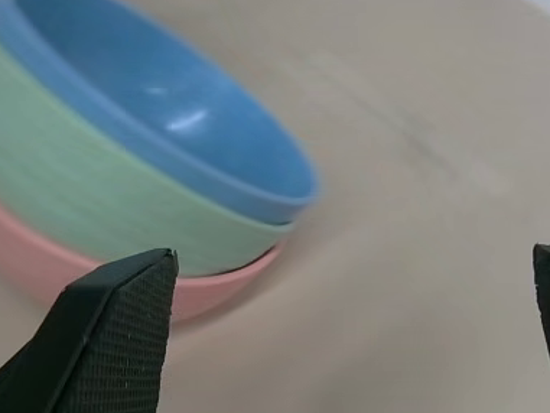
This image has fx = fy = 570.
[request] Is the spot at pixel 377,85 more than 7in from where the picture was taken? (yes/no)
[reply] yes
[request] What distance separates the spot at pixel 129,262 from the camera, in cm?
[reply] 9.4
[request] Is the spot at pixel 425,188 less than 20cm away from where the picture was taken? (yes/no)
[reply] no
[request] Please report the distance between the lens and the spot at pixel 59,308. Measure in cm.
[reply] 7.4
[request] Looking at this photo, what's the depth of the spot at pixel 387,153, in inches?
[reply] 14.5
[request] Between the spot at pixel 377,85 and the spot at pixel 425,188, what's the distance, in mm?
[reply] 109
